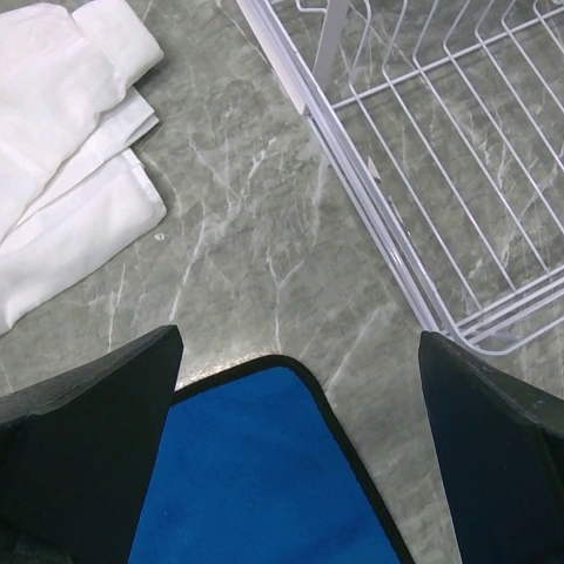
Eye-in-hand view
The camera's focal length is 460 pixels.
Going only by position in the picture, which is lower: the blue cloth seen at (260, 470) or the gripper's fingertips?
the blue cloth seen at (260, 470)
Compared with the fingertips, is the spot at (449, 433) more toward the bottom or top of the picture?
bottom
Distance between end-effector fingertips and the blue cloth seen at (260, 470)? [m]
0.203m
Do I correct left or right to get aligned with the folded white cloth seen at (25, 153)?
left
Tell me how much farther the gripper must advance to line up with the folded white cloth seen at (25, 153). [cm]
21.0cm
